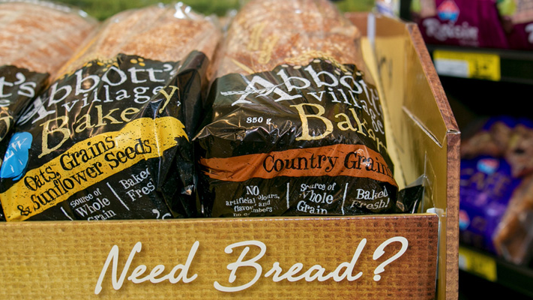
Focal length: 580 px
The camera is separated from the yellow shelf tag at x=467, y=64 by 62.1 centimeters.
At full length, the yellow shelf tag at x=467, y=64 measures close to 7.2 centimeters.
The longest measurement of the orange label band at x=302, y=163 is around 11.4 centimeters.
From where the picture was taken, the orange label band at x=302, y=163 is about 36.6 centimeters away.
